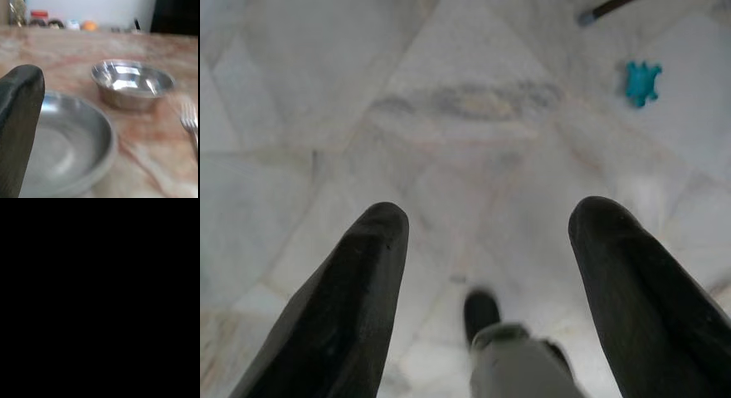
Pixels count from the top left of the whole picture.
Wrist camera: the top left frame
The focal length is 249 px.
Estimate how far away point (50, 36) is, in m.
0.797
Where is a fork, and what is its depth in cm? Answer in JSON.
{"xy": [195, 140], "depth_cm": 31.9}
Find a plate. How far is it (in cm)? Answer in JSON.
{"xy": [60, 146], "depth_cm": 28.6}
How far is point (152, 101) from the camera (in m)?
0.386
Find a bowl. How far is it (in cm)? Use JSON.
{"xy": [131, 82], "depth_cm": 43.9}
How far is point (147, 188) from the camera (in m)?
0.241
